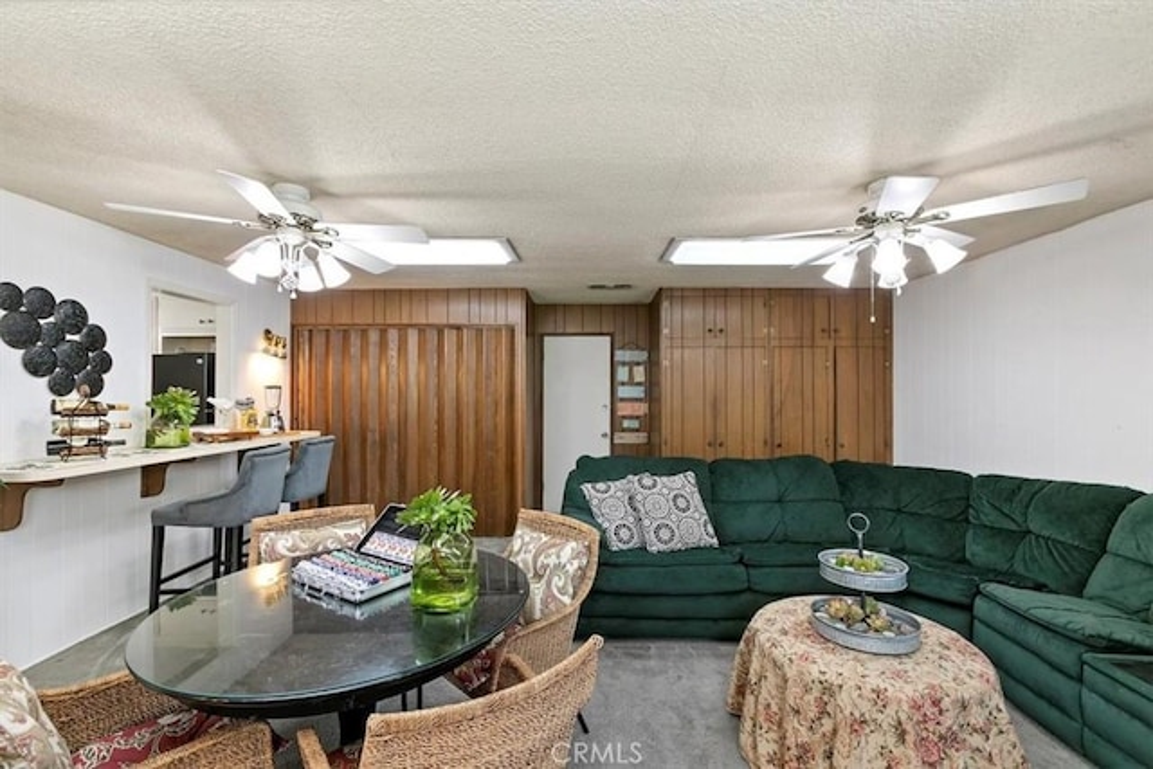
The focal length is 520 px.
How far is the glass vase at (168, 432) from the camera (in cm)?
316.8
